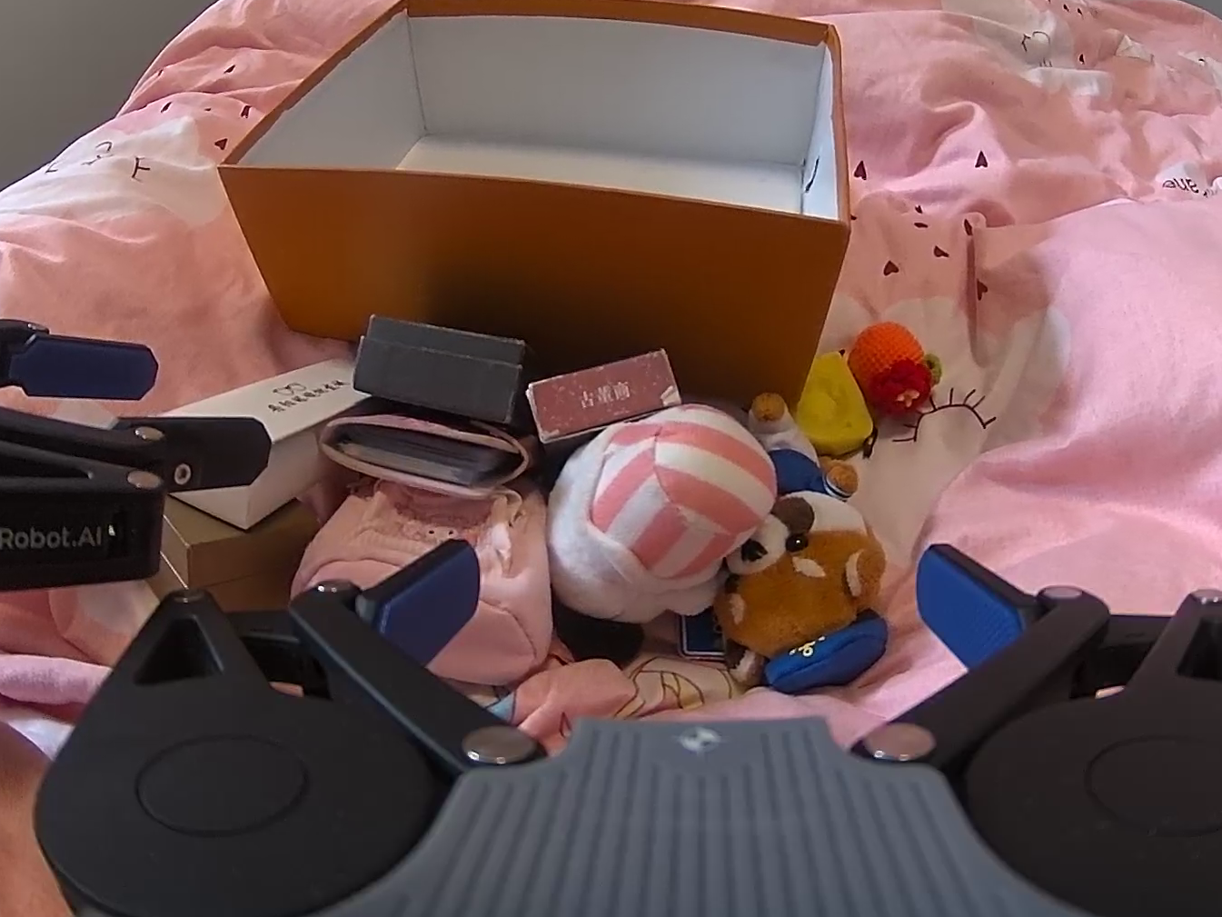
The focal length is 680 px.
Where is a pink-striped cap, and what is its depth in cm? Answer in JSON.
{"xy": [657, 511], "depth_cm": 21.2}
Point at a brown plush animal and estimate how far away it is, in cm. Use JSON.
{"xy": [802, 574], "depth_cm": 23.8}
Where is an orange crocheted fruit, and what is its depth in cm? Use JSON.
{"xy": [882, 358], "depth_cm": 34.3}
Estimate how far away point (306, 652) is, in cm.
7.5
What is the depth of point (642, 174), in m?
0.45
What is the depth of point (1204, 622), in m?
0.07
